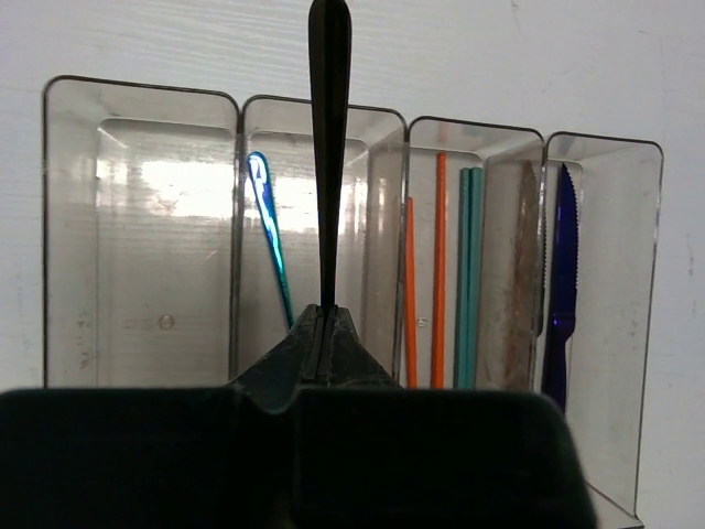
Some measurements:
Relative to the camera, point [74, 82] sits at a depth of 6.9 inches.
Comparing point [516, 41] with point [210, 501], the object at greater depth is point [516, 41].
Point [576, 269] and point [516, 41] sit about 6.3 inches from each other.
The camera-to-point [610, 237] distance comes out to 12.2 inches.
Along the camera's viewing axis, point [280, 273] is 10.1 inches out.
